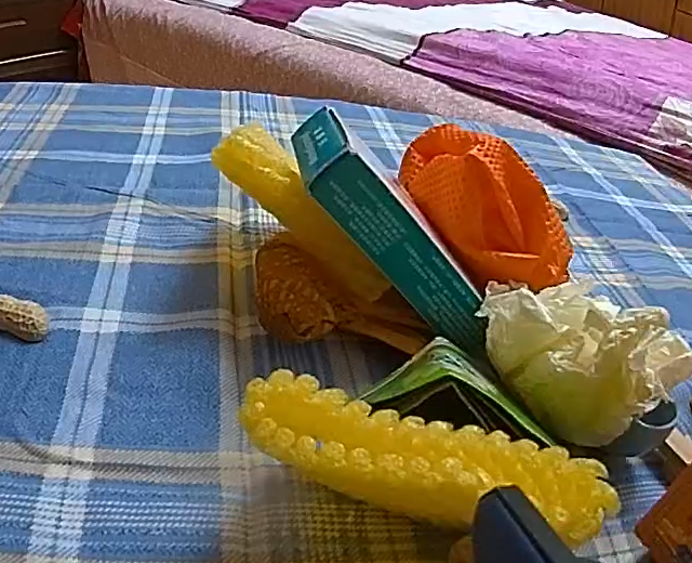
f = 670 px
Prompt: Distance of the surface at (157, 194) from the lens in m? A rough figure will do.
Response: about 0.31 meters

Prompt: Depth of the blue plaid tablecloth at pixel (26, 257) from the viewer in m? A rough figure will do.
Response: about 0.25 meters

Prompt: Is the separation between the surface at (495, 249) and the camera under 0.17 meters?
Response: no

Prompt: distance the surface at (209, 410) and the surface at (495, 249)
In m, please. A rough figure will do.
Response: about 0.11 meters

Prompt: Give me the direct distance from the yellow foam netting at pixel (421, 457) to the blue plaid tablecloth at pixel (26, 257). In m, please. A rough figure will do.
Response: about 0.19 meters

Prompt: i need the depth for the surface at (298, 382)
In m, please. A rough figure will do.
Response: about 0.14 meters

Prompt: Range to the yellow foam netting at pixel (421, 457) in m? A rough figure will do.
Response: about 0.14 meters

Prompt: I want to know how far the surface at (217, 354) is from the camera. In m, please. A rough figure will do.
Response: about 0.22 meters

